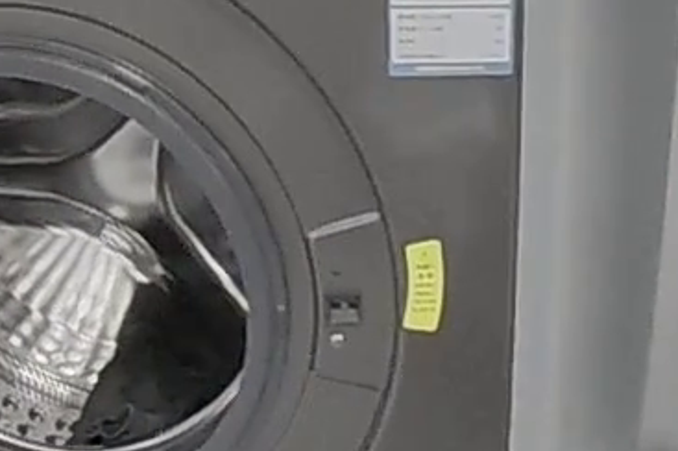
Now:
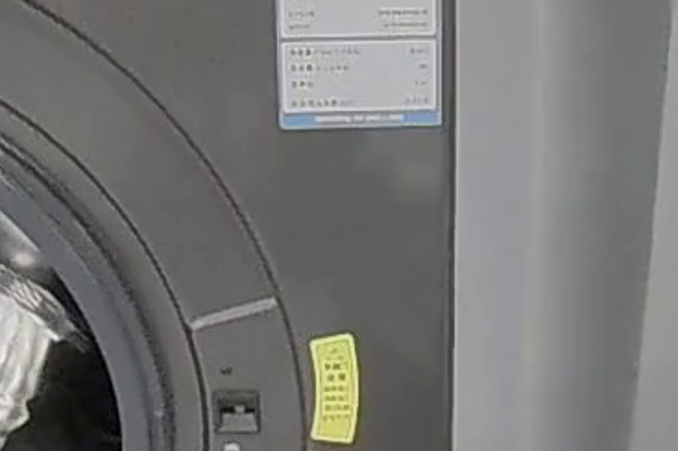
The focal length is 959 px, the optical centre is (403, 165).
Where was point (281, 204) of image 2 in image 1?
[387, 135]
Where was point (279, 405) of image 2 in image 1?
[378, 301]
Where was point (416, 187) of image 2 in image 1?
[495, 125]
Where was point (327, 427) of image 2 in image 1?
[416, 318]
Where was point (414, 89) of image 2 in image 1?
[494, 46]
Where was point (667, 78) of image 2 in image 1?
out of view
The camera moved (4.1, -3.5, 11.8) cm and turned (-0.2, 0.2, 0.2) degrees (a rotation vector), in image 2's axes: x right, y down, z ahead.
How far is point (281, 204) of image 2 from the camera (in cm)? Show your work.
Match in image 1: (387, 135)
Lens distortion: small
Corrected for the turn = (387, 135) rotated by (0.2, -0.2, -0.2) degrees = (384, 132)
Disparity in x = 384 - 281 = 103 px
Pixels from centre = 384 - 403 = -19 px
Depth = (focal length * move right - pixels from centre * move ahead) / disparity = (959 * 4.1 - (-19) * 11.8) / 103 = (3931.9 - (-224.2)) / 103 = 4156.1 / 103 = 40.4 cm
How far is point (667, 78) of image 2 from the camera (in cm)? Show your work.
Match in image 1: out of view, so can't triangulate
Estimated depth ≈ 80.8 cm
